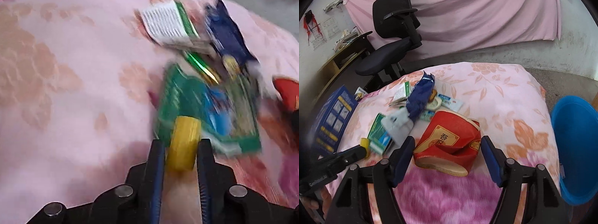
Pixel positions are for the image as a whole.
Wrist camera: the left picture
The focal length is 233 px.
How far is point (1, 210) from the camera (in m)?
0.071
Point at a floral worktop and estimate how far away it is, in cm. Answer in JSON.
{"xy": [45, 98], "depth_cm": 11.5}
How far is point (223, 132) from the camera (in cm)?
15.4
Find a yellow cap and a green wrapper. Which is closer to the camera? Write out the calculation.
Yellow cap: pixel (183, 147), depth ~ 11.4 cm
Green wrapper: pixel (207, 113), depth ~ 15.9 cm
Depths: 11.4 < 15.9
Answer: yellow cap
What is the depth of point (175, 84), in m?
0.158
